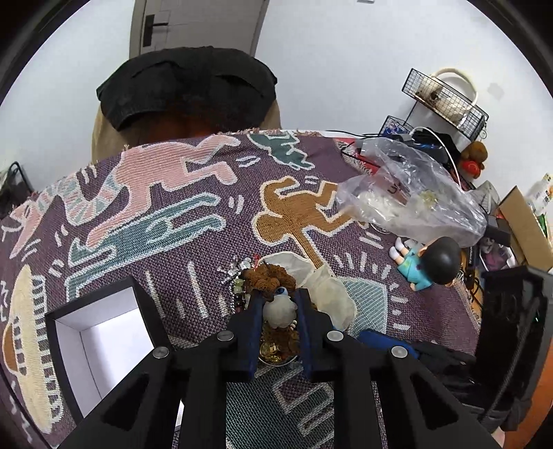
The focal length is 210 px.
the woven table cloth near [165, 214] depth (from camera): 24 cm
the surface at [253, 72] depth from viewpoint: 43 cm
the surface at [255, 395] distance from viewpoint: 15 cm
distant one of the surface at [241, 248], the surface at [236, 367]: the surface at [241, 248]
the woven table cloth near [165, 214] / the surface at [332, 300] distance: 22 cm
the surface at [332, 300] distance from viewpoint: 22 cm
